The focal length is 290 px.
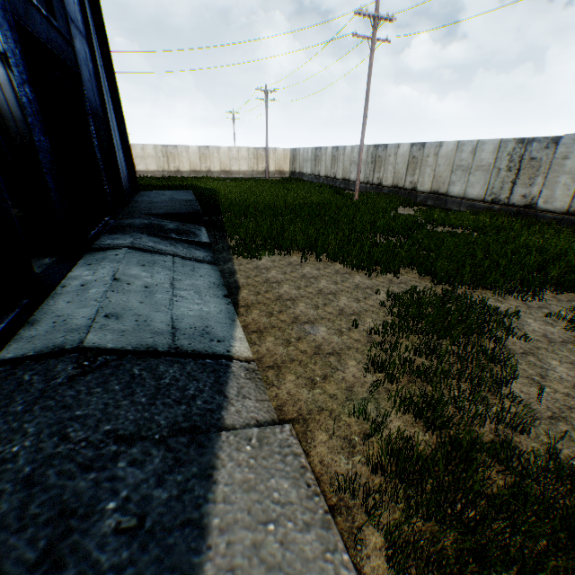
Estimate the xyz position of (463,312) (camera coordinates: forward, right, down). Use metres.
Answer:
(5.61, 3.43, 0.48)

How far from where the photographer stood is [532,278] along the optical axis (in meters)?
6.98

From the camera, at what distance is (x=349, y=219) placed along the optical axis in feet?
39.8

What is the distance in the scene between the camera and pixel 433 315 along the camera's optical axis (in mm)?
5395

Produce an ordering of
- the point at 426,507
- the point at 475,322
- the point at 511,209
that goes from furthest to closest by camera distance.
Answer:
the point at 511,209 > the point at 475,322 > the point at 426,507

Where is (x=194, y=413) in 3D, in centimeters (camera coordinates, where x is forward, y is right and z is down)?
(313, -101, 138)

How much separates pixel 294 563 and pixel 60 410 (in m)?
2.41

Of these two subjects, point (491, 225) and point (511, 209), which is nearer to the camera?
point (491, 225)

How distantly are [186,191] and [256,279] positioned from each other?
13565 millimetres

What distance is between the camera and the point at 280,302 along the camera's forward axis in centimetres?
618

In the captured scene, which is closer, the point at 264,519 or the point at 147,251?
the point at 264,519

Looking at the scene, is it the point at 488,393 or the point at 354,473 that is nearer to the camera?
the point at 354,473

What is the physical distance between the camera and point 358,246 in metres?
9.32

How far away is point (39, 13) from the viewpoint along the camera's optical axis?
21.2 feet

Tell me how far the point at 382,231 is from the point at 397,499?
32.4 feet

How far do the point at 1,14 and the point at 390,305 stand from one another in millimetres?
8851

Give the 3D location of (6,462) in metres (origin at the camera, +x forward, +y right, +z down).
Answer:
(2.22, -2.16, 1.35)

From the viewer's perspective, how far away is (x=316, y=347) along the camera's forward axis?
475cm

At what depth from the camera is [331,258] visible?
8586 mm

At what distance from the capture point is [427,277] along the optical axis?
764 cm

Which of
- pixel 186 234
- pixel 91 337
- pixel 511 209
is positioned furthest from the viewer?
pixel 511 209

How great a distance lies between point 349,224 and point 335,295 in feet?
21.9

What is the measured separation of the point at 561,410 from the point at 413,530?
2743mm
